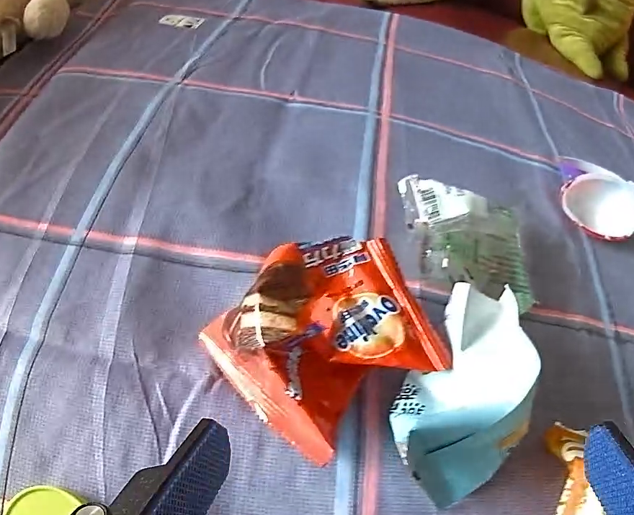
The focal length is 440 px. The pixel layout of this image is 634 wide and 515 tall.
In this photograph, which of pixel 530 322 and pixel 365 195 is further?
pixel 365 195

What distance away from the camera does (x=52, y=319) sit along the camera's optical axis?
0.658 feet

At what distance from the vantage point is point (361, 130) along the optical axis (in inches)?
12.82

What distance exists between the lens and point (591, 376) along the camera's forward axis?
22.3 cm

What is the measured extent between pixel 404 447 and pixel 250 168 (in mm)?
202

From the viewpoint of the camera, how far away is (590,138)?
0.407 meters

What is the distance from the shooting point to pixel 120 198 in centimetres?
25.3

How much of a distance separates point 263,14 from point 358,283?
384mm

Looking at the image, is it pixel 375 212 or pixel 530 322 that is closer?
pixel 530 322

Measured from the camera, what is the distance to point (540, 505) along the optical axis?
0.172 meters

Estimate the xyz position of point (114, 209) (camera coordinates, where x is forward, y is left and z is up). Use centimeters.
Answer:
(24.7, 12.3, 3.1)

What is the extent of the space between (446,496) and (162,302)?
0.162 metres

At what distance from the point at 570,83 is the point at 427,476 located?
1.828 feet

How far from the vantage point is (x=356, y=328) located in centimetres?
18.0

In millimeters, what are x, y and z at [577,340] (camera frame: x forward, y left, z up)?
(238, -161, -50)

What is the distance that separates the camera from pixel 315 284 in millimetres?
188

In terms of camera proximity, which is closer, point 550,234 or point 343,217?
point 343,217

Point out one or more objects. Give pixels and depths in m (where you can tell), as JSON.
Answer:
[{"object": "red Ovaltine wrapper", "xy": [323, 341], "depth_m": 0.177}, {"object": "clear green-printed wrapper", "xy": [467, 240]}, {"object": "blue plaid cloth", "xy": [129, 212], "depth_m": 0.248}, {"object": "yellow-green disc", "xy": [32, 511]}, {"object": "white cup lid", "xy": [601, 204], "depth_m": 0.302}]
